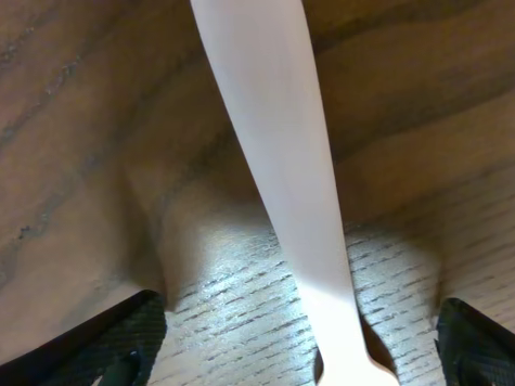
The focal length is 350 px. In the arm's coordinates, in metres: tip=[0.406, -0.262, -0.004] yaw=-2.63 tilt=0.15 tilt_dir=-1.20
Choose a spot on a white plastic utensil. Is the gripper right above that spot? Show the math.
White plastic utensil: at (254, 30)
Spot straight below the gripper: (297, 309)
Offset right in the picture ≈ -0.010 m
Offset up in the picture ≈ 0.072 m
Picture right, in the arm's axes = (cos(yaw), sin(yaw)) = (cos(-2.63), sin(-2.63)) = (-0.872, -0.490)
Picture up, in the arm's axes = (-sin(yaw), cos(yaw)) = (0.490, -0.872)
Move = offset right × picture right + offset up × picture up = -0.010 × (-0.872, -0.490) + 0.072 × (0.490, -0.872) = (0.044, -0.058) m
Target = tip + move = (0.406, -0.262) + (0.044, -0.058) = (0.450, -0.320) m
Length of the move = √(0.044² + (-0.058)²) = 0.073 m
Lined up (within 0.02 m)? 0.073 ≥ 0.02, so no
